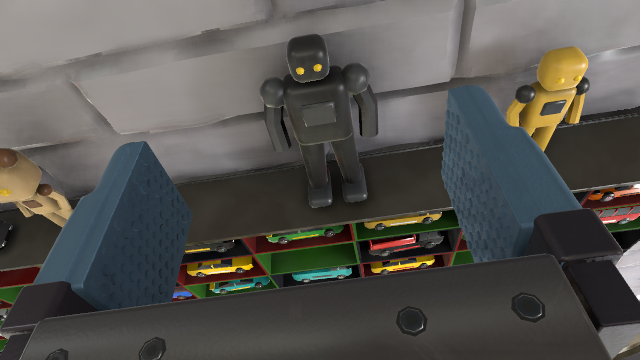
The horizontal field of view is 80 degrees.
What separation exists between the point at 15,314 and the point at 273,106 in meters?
0.174

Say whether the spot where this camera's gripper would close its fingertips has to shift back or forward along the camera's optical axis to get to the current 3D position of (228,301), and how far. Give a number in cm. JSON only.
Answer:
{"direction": "back", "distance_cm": 6.3}

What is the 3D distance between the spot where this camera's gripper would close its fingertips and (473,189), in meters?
0.055

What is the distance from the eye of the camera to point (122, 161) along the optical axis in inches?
4.51

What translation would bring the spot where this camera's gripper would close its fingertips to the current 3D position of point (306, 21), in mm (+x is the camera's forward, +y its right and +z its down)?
(106, -3, -91)

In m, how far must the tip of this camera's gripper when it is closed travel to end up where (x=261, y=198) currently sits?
0.204

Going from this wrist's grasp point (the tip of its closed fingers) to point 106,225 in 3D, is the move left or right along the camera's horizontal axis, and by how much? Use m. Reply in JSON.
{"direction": "left", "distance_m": 0.049}

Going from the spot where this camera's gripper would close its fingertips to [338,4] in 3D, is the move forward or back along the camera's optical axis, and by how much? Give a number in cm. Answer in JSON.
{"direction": "forward", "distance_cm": 9.7}

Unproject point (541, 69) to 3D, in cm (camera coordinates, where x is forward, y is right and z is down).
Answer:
(23.7, 13.7, -6.8)

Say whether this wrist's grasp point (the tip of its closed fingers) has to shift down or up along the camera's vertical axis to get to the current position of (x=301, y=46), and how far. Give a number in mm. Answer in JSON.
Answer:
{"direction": "up", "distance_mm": 65}

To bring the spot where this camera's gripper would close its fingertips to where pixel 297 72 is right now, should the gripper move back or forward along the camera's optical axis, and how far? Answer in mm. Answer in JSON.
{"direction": "forward", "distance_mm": 80}

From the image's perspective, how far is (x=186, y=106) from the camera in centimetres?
27.6

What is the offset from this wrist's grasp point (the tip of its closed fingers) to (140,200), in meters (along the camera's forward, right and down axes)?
(-0.018, -0.048, 0.013)

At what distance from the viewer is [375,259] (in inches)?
15.67

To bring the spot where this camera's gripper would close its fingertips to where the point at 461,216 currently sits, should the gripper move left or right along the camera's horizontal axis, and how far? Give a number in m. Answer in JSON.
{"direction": "right", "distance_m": 0.049}

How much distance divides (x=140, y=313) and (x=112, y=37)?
21.8 centimetres

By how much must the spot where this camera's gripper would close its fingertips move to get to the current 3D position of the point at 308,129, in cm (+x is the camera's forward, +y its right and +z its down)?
(11.7, -0.2, -2.6)

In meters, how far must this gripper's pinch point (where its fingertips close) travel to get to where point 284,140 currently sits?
0.130

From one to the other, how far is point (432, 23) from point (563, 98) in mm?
98

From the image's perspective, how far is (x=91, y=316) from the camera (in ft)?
0.233
